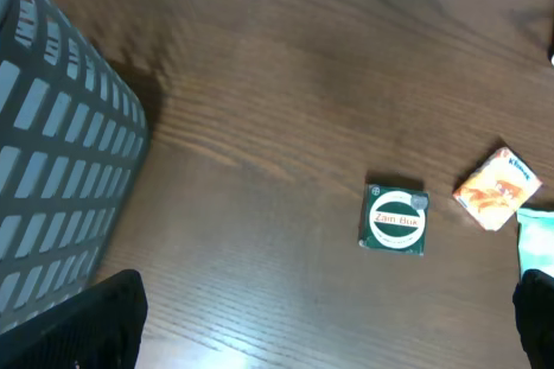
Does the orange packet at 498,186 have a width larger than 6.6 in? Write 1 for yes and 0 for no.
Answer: 0
